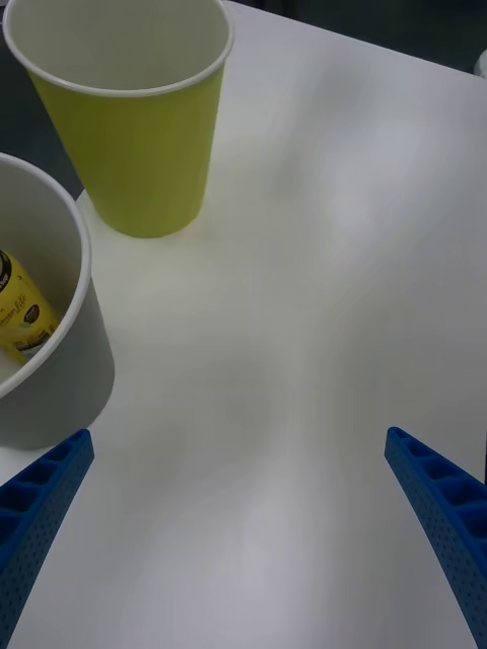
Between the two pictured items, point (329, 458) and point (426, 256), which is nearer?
point (329, 458)

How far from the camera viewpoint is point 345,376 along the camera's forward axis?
0.489 meters

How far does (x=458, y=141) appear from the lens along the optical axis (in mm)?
699

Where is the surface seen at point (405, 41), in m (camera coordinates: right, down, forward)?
(0.913, -1.598, 2.210)

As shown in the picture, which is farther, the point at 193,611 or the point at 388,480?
the point at 388,480

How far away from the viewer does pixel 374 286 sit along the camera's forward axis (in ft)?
1.806

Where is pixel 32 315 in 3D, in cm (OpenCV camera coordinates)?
(-18.6, -1.0, 35.4)

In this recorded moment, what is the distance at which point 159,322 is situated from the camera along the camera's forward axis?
1.613 feet

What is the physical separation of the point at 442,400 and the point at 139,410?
36.5 centimetres

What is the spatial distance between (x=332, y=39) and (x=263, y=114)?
0.914 ft

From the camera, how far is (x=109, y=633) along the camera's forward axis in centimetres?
35.8

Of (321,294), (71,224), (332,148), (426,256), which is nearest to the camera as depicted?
(71,224)

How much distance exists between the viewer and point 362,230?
0.590 meters

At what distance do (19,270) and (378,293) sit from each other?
431 millimetres

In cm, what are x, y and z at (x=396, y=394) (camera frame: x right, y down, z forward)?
(18.8, 8.4, 48.6)

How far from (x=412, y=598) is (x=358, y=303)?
0.335 metres

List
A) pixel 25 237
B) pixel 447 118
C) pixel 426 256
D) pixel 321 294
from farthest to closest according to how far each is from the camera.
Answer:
1. pixel 447 118
2. pixel 426 256
3. pixel 321 294
4. pixel 25 237

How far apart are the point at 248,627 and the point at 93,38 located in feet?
2.080

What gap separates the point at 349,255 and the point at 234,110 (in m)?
0.326

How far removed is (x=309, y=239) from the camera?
22.51 inches

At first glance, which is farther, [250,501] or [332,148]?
[332,148]

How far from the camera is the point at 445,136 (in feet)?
2.304

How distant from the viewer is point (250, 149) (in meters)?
0.634
